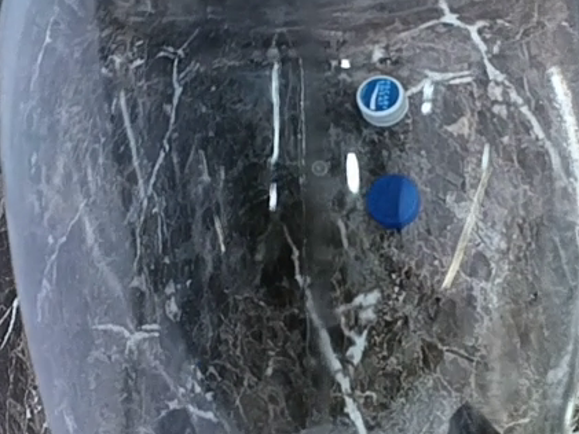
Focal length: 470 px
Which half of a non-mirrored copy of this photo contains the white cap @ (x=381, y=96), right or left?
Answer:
right
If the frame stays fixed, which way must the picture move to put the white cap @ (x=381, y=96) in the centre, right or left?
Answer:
left
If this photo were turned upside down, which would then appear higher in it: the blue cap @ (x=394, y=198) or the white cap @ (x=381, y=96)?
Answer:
the blue cap
